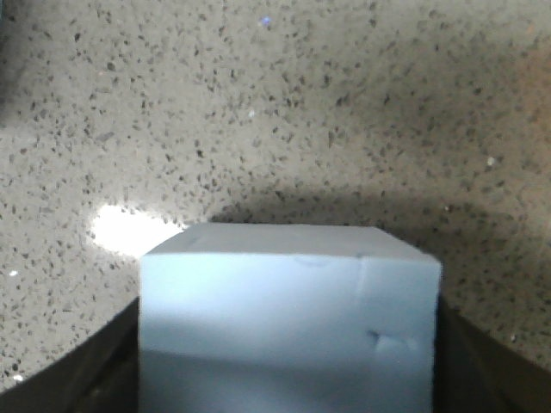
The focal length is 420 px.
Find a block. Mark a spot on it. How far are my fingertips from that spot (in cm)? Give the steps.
Where the fingertips would meet: pixel (283, 312), depth ~ 11.7 cm
Block: pixel (267, 318), depth ~ 8.7 cm
Forward = object depth - fingertip depth = 8.7 - 11.7 = -3.0 cm
Right of the fingertips ~ -0.4 cm
Down from the fingertips ~ -0.7 cm
Total distance = sqrt(forward**2 + right**2 + down**2) = sqrt((-3.0)**2 + (-0.4)**2 + (-0.7)**2) = 3.1 cm
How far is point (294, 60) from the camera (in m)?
0.146
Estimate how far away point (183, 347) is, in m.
0.088
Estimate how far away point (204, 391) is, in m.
0.088
